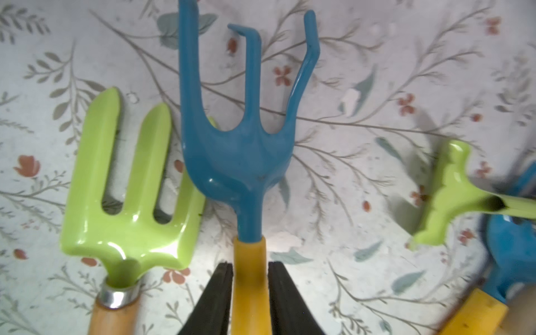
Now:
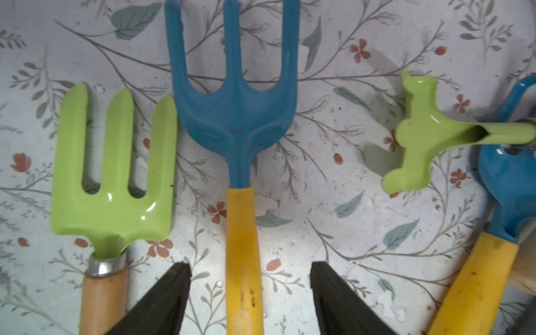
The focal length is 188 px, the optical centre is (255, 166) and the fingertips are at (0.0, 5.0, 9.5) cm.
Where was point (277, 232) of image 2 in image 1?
[296, 269]
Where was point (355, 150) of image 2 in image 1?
[383, 200]
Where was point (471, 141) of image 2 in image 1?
[490, 210]
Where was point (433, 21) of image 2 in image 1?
[475, 89]
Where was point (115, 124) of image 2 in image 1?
[147, 141]
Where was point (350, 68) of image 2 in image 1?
[394, 120]
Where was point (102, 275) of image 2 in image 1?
[116, 307]
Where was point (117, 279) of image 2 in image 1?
[131, 309]
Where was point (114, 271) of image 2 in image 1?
[129, 301]
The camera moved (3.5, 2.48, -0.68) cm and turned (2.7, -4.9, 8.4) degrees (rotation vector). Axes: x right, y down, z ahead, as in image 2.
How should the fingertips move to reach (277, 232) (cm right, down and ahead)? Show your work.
In image 1: (296, 269)
Lens distortion: small
Without the rotation = (296, 269) rotated by (-2.7, 4.9, -8.4) degrees = (331, 275)
Disparity in x = 331 - 277 = 54 px
Pixels from centre = 331 - 255 = 76 px
Depth = (focal length * move right - pixels from centre * move ahead) / disparity = (188 * 3.5 - 76 * (-0.68)) / 54 = (658 - (-51.68)) / 54 = 709.68 / 54 = 13.1 cm
Right of the camera ≈ 1.5 cm
Down from the camera ≈ 4.3 cm
From the fingertips = (right, down, depth) - fingertips = (1.5, 4.3, 13.1) - (0.0, 5.0, 9.5) = (1.5, -0.7, 3.6) cm
Between the fingers? no
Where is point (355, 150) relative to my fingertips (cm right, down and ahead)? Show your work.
In image 1: (383, 200)
Lens distortion: small
Without the rotation = (383, 200) rotated by (-2.7, 4.9, -8.4) degrees = (414, 190)
Disparity in x = 414 - 355 = 59 px
Pixels from centre = 414 - 255 = 159 px
Depth = (focal length * move right - pixels from centre * move ahead) / disparity = (188 * 3.5 - 159 * (-0.68)) / 59 = (658 - (-108.12)) / 59 = 766.12 / 59 = 13.0 cm
Right of the camera = (x - centre x) * depth / focal length = (355 - 255) * 13.0 / 188 = 6.9 cm
Down from the camera = (y - centre y) * depth / focal length = (150 - 166) * 13.0 / 188 = -1.1 cm
From the fingertips = (right, down, depth) - fingertips = (6.9, -1.1, 13.0) - (0.0, 5.0, 9.5) = (6.9, -6.1, 3.5) cm
Between the fingers? no
